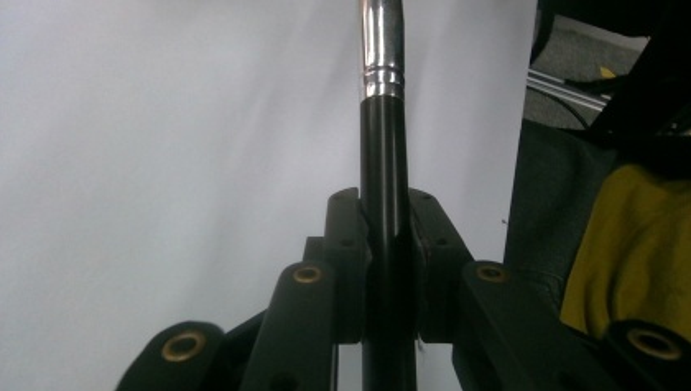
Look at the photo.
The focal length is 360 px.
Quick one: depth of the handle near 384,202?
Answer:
8.4 cm
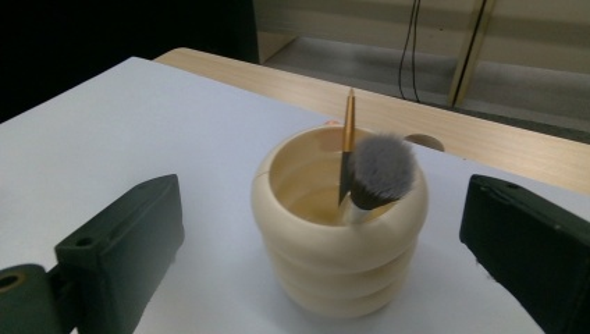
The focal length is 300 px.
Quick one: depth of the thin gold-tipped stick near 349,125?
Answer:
19.6 cm
